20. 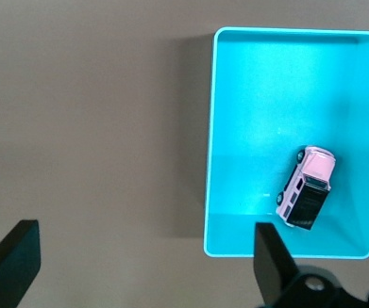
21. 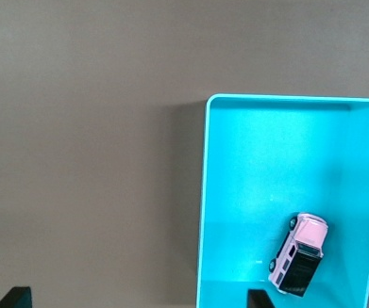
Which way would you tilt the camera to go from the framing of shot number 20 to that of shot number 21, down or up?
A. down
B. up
B

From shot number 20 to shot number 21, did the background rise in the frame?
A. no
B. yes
A

